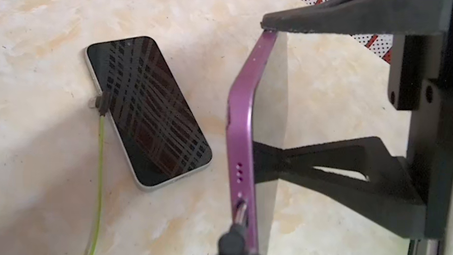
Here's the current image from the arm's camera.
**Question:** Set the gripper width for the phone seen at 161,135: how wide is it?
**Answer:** Approx. 0.070 m.

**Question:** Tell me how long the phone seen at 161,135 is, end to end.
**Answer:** Approx. 0.145 m.

